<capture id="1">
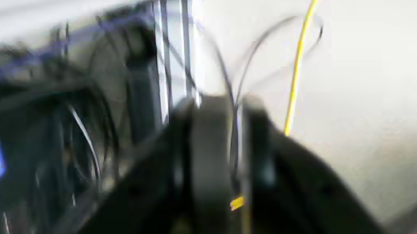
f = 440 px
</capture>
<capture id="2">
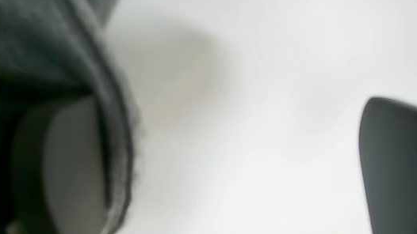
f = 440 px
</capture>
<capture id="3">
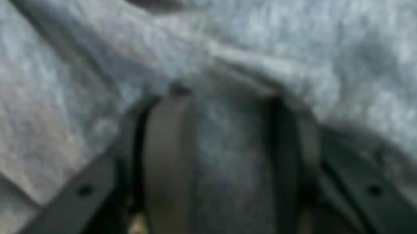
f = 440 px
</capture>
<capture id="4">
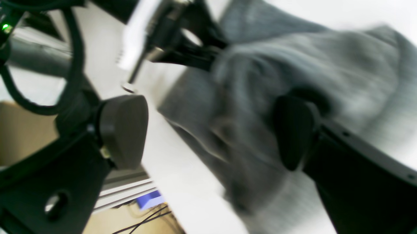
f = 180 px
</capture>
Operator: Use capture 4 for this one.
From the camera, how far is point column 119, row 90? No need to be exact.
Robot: about 34cm
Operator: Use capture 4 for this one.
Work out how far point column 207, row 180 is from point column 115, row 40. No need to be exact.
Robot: about 32cm
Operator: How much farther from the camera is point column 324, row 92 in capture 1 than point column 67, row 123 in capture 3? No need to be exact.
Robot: 56cm
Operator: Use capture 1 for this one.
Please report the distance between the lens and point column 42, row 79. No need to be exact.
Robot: about 68cm
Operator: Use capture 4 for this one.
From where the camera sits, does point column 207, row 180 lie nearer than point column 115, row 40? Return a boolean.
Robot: true
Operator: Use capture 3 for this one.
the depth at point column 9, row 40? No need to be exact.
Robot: about 13cm
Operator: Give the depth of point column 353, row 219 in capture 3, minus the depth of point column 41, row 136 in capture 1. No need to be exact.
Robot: -53cm
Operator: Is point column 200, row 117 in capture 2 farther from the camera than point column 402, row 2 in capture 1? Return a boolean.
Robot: false
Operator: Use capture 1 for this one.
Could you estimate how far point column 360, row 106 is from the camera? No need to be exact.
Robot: about 68cm
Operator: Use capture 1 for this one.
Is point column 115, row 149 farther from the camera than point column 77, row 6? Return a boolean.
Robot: true
